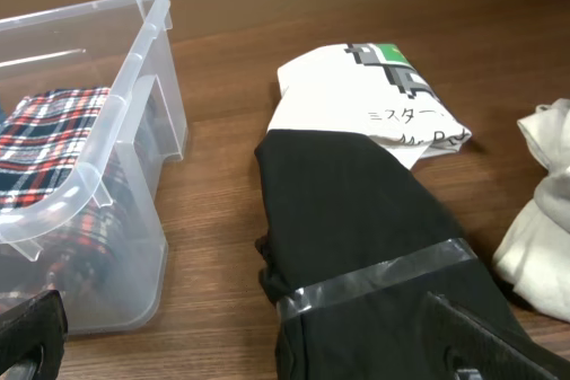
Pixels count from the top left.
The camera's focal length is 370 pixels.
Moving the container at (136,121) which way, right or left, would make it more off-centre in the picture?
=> left
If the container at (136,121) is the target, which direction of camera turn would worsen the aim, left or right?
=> right
